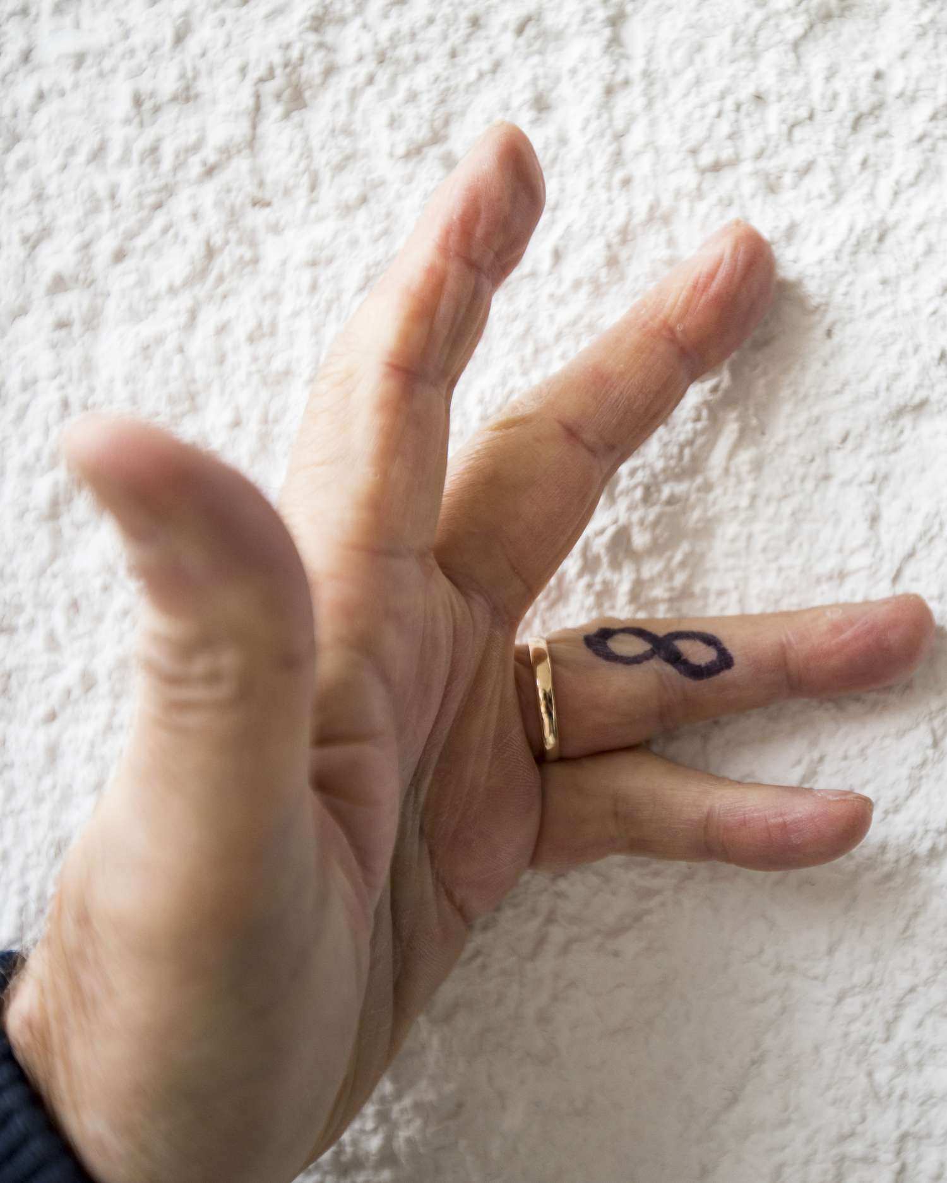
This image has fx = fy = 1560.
Report the longest visible dimension of the gold ring at (545, 696). (in centimeters)
Answer: 2.1 centimetres.
